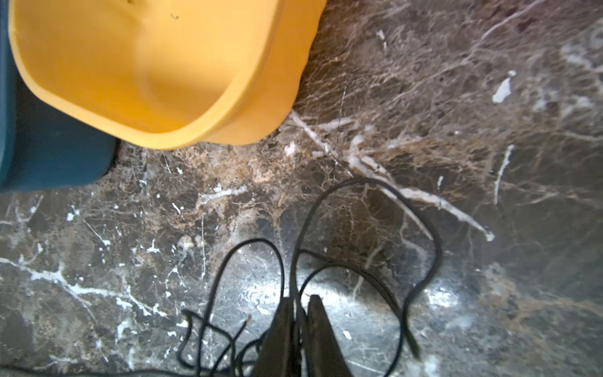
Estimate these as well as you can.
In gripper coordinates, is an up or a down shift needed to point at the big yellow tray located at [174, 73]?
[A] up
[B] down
[A]
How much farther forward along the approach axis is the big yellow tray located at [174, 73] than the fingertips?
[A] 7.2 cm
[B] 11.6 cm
[B]
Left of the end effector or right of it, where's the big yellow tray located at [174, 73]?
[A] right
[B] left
[B]
